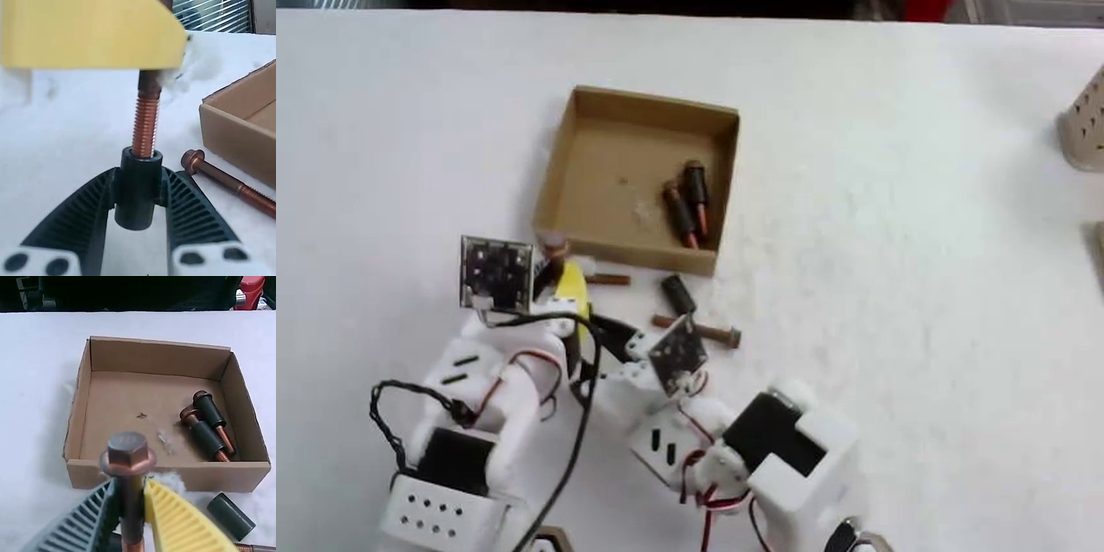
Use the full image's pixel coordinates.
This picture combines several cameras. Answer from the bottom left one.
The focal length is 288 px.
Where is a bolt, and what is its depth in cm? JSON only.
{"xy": [127, 455], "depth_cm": 10.8}
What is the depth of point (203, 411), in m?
0.290
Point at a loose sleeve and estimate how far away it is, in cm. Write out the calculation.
Position in the image: (231, 514)
Edges: (221, 526), (238, 508)
Size in pixels = √((238 - 221)² + (526 - 508)²) = 25 px
True size ≈ 1.9 cm
Distance from the camera = focal length · true size / size in pixels = 288 · 1.9 / 25 = 21.9 cm
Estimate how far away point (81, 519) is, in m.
0.102
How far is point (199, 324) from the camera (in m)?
0.433
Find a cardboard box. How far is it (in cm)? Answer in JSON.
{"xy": [159, 352], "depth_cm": 32.2}
